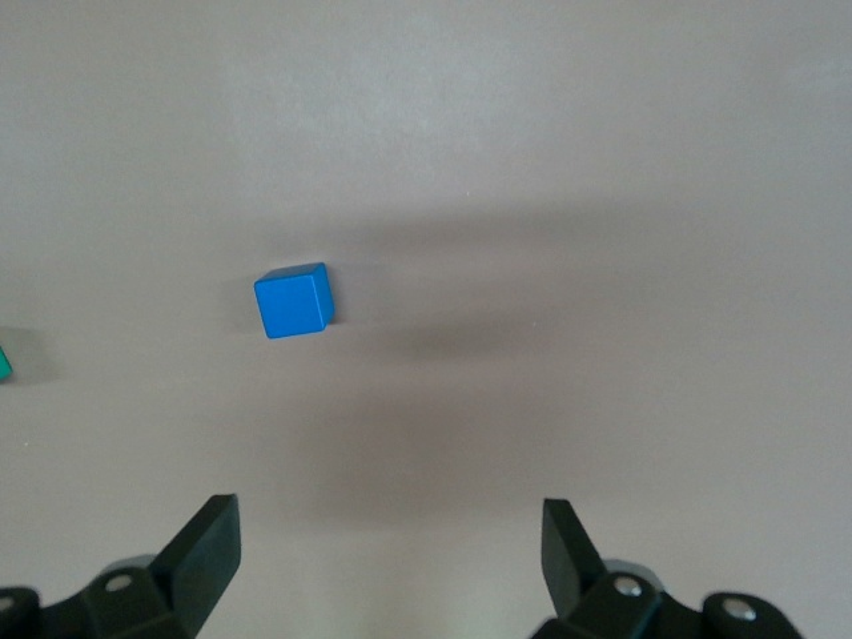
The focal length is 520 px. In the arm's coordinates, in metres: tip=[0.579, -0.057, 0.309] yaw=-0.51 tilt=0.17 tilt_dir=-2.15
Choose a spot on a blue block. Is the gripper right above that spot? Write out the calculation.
Blue block: pixel (294, 293)
Spot straight below the gripper: (417, 290)
Offset right in the image ≈ -0.098 m
Offset up in the image ≈ 0.009 m
Image right, in the arm's axes = (cos(yaw), sin(yaw)) = (cos(-0.51), sin(-0.51)) = (0.873, -0.488)
Image up, in the arm's axes = (-sin(yaw), cos(yaw)) = (0.488, 0.873)
Move = offset right · image right + offset up · image up = -0.098 · (0.873, -0.488) + 0.009 · (0.488, 0.873) = (-0.081, 0.056) m
Target = tip + move = (0.579, -0.057) + (-0.081, 0.056) = (0.498, -0.001) m
Length of the move = √((-0.081)² + 0.056²) = 0.098 m
Lined up (within 0.02 m)? 0.098 ≥ 0.02, so no
